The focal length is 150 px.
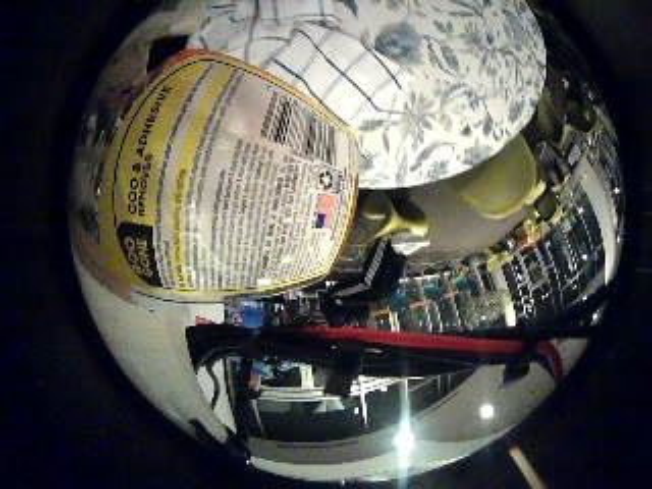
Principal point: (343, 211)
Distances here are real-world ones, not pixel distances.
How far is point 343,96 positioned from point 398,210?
1509 millimetres

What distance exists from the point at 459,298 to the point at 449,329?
0.885m

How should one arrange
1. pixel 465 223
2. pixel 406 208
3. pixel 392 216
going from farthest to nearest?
pixel 465 223, pixel 406 208, pixel 392 216

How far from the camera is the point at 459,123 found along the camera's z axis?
266 millimetres

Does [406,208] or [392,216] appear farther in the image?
[406,208]

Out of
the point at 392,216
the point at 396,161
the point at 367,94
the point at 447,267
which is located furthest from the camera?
the point at 447,267

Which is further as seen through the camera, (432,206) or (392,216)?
(432,206)

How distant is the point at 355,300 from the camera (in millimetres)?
1290

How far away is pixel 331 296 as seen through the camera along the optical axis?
4.553 feet

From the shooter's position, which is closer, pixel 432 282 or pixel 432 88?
pixel 432 88

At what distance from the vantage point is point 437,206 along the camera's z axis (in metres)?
1.923

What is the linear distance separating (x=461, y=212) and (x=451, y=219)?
0.642 feet

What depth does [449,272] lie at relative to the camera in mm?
3635

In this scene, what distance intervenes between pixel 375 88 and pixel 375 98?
0.056 ft

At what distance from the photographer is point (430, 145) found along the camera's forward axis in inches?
12.27

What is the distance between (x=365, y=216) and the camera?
6.477 ft

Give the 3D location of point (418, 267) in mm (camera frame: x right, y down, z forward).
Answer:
(1913, 1696, 3673)

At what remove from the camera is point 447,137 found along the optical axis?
0.295 metres

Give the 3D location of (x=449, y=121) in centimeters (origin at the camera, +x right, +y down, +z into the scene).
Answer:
(22.0, -17.9, 26.4)

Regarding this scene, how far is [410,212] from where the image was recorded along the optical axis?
59.89 inches

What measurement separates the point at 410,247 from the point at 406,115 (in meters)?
1.134

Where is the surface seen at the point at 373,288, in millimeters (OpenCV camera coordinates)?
(243, 758, 1264)

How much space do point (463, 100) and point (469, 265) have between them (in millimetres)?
5307
